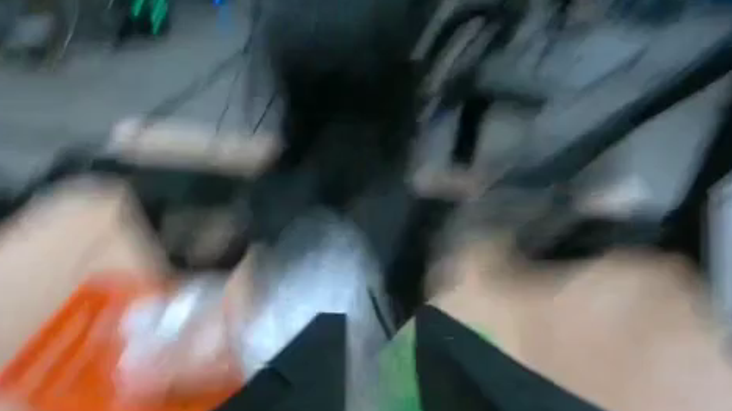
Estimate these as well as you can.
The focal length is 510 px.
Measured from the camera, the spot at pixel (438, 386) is 8.6 centimetres away.
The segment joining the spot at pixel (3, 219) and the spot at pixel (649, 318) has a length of 65.9 centimetres.
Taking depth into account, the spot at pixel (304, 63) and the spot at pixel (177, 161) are 52.3 centimetres apart.
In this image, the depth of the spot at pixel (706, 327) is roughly 47.1 centimetres.
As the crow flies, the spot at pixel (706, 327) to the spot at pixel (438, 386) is 49.1 centimetres.
